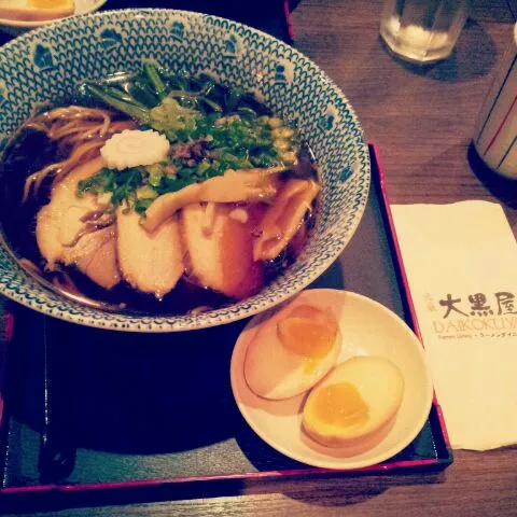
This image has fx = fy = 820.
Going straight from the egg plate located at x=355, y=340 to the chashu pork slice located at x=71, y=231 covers 0.18 m.
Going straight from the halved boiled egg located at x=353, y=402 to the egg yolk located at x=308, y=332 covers 0.05 m.
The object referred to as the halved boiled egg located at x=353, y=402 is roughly 0.06 m long.
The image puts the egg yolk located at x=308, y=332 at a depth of 0.45 m.
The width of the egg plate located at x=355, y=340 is 0.10 m.
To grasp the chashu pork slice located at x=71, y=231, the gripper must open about 0.04 m.
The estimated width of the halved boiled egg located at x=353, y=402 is 0.04 m.
